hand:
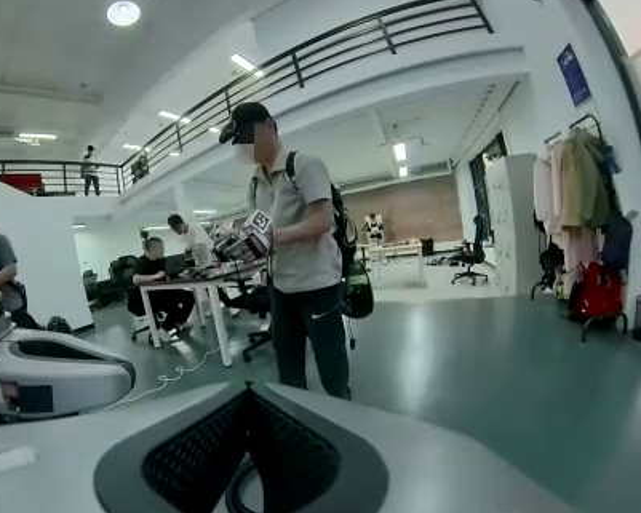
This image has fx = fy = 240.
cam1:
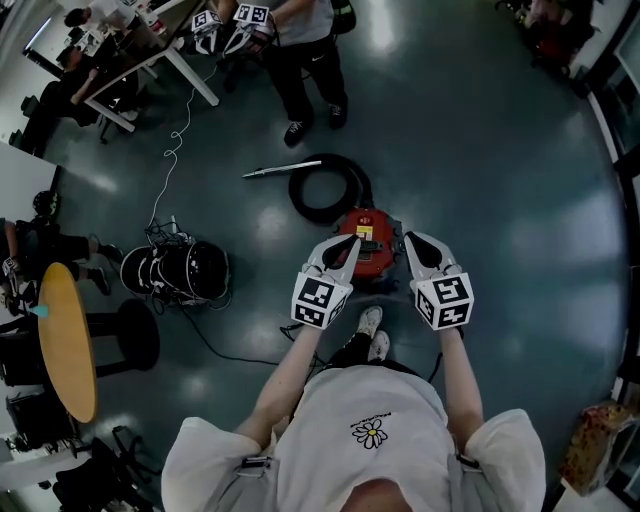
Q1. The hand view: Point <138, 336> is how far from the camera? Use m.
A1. roughly 2.38 m

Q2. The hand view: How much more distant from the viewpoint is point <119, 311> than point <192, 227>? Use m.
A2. roughly 1.23 m

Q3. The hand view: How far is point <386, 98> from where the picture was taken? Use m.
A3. roughly 2.44 m

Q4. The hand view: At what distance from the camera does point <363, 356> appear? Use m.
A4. roughly 1.77 m

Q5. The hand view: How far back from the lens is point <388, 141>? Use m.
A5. roughly 4.13 m

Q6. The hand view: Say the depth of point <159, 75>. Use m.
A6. roughly 3.49 m

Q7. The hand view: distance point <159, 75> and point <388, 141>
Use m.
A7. roughly 4.67 m

